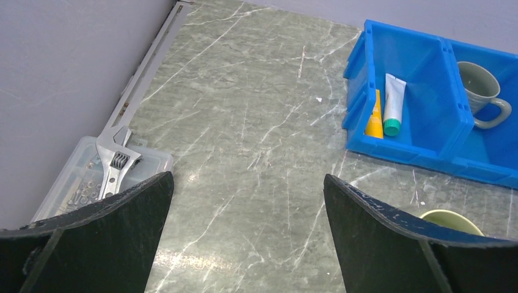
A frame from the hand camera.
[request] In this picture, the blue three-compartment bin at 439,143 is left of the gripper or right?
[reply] For the blue three-compartment bin at 439,143, it's right.
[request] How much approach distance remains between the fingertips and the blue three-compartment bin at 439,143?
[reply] 19.4 centimeters from the fingertips.
